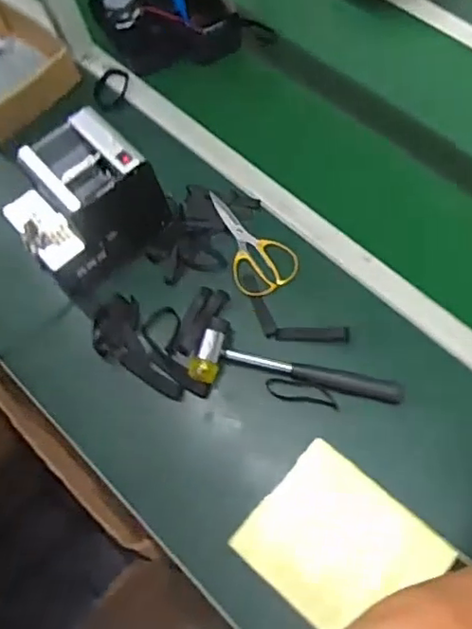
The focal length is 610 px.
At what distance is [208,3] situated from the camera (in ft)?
3.160

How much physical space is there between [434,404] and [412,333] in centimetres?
9.1

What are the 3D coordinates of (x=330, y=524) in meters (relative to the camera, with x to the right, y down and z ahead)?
(0.107, 0.231, 0.687)

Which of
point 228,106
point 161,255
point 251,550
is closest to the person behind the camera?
point 251,550

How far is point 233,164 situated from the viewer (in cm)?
89.5

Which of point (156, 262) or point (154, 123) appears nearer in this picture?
point (156, 262)

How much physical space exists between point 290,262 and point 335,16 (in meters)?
0.489

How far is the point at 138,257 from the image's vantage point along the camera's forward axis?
2.733ft

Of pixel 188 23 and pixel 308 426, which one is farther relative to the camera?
pixel 188 23

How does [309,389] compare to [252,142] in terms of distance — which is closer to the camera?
[309,389]

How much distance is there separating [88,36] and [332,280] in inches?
22.72

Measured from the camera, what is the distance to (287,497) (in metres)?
0.707

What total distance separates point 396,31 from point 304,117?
0.253 m

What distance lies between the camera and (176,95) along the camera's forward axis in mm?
969

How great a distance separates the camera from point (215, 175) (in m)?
0.895

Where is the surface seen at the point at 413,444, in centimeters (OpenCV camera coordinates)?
(21.7, 15.6, 73.4)

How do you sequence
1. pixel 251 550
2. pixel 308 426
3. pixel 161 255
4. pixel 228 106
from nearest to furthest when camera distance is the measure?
pixel 251 550
pixel 308 426
pixel 161 255
pixel 228 106

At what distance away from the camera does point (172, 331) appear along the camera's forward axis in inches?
31.98

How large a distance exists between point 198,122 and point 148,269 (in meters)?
0.268

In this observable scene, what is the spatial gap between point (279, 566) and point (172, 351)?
0.286m

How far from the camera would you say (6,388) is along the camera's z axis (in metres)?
0.889

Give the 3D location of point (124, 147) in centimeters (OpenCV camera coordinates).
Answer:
(-13.3, -20.6, 75.7)

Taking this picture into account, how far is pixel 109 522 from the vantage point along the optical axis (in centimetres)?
82.0
